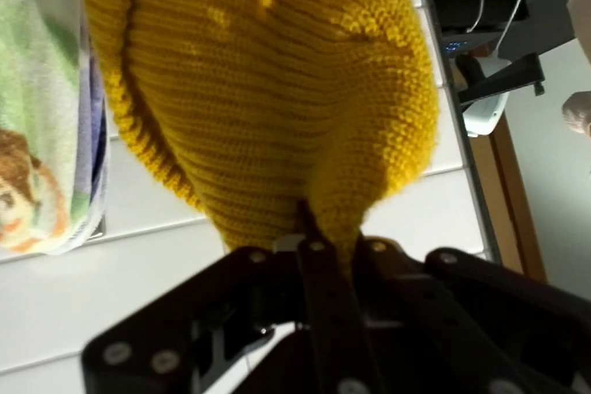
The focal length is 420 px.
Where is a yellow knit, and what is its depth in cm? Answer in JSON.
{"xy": [266, 70], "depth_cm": 15.0}
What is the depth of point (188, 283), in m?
0.11
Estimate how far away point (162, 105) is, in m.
0.16
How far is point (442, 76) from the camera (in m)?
0.36
